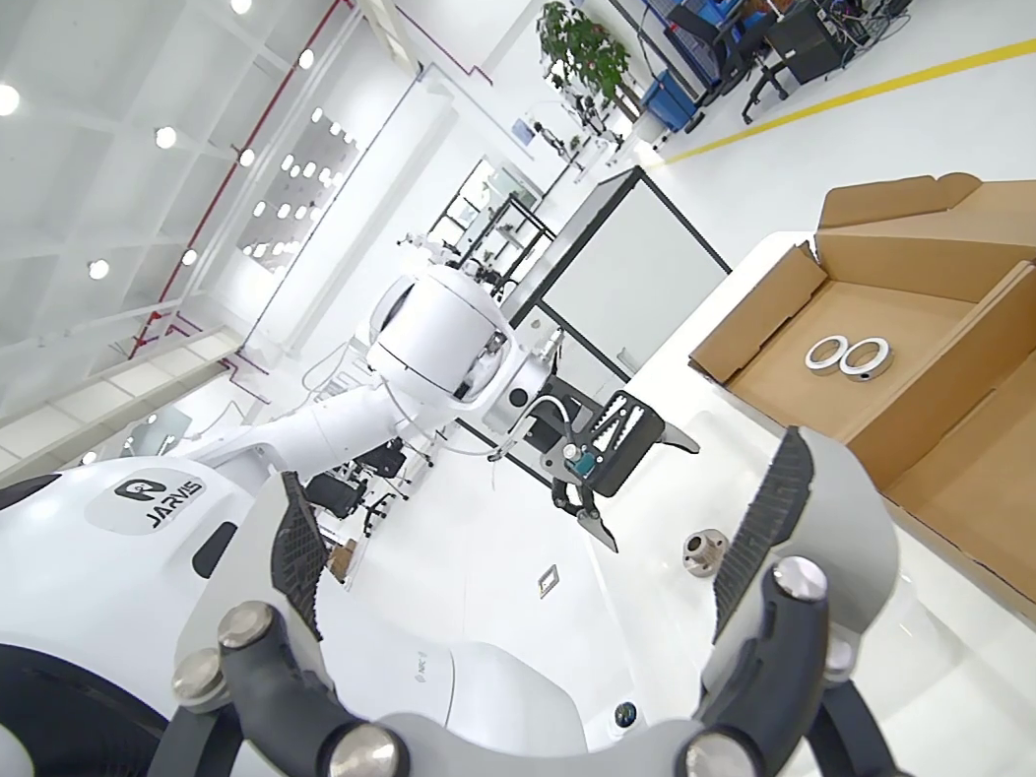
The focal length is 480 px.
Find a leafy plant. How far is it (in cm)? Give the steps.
Position in the image: (583, 51)
Endpoints: (539, 38), (627, 70)
Apparent size = √((627 − 539)² + (70 − 38)²) = 94 px
Physical size ≈ 75.3 cm
Depth = focal length × physical size ÷ apparent size = 480 × 75.3 ÷ 94 = 384.5 cm
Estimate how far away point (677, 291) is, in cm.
113.9
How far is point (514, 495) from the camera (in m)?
3.02
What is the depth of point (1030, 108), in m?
1.39
